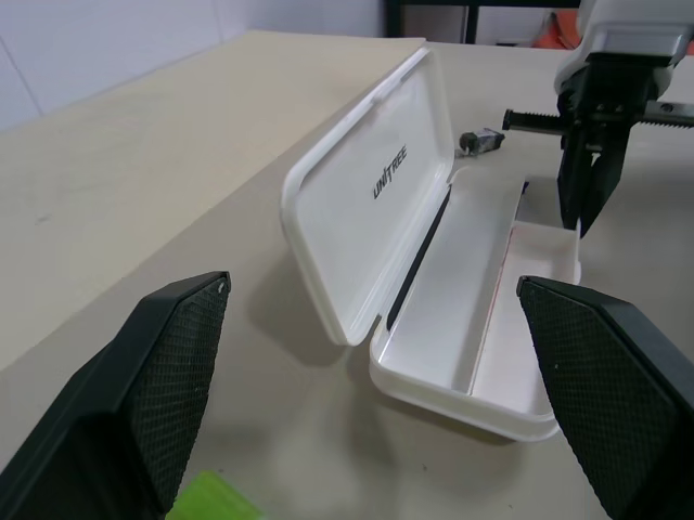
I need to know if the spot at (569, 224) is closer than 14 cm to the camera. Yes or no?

no

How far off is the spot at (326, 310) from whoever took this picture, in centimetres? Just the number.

19.8

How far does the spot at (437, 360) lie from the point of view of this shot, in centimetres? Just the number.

21.1

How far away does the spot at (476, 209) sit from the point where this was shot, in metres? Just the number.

0.311

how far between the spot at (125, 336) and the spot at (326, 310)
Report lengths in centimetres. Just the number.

13.5

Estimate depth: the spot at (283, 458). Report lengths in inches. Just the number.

6.9

